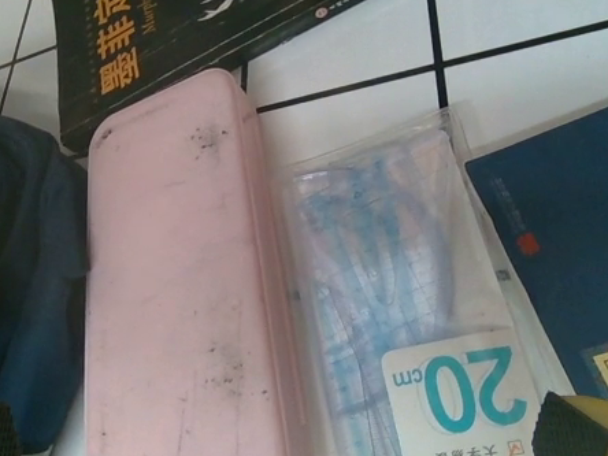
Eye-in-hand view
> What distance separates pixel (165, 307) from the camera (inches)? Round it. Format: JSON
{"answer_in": 8}
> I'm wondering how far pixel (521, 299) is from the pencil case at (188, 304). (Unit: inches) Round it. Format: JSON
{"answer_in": 5}
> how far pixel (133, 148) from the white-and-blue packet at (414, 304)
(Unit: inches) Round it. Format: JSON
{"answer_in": 6}
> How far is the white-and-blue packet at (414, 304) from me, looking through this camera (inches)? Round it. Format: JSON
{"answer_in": 8}
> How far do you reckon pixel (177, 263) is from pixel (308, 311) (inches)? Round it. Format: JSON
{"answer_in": 2}
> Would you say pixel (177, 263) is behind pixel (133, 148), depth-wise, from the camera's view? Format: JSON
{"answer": false}
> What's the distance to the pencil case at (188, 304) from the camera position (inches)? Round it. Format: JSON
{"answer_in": 8}
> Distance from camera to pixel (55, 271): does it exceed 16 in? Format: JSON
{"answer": false}
